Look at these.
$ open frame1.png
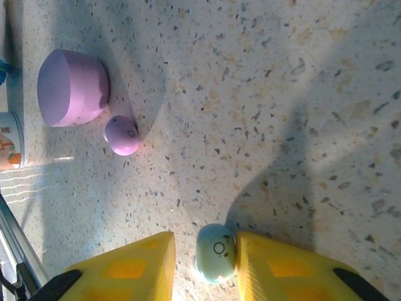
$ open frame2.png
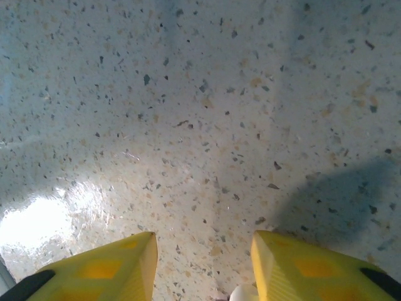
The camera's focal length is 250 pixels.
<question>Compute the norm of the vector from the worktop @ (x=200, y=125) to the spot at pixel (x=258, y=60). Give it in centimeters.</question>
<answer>3.1 centimetres</answer>
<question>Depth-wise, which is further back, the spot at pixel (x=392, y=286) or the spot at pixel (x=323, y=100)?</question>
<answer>My answer is the spot at pixel (x=323, y=100).</answer>
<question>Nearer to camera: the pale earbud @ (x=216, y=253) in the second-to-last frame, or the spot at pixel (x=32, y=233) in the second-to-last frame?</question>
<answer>The pale earbud @ (x=216, y=253) in the second-to-last frame, by the look of it.</answer>
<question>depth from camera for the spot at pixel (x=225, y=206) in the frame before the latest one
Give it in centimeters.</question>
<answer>The spot at pixel (x=225, y=206) in the frame before the latest one sits about 9.8 centimetres away.</answer>
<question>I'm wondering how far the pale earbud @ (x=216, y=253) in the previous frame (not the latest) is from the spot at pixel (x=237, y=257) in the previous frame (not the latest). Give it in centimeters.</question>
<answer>Around 0.8 centimetres, point to point.</answer>
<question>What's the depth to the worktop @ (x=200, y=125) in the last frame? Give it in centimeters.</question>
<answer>About 9.6 centimetres from the camera.</answer>
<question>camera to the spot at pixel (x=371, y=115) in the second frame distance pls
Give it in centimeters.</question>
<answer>Depth: 7.1 centimetres.</answer>
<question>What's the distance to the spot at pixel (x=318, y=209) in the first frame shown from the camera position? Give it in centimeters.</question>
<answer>It's 7.4 centimetres away.</answer>
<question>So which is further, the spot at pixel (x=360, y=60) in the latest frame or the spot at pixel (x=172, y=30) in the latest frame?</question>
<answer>The spot at pixel (x=172, y=30) in the latest frame is the more distant one.</answer>
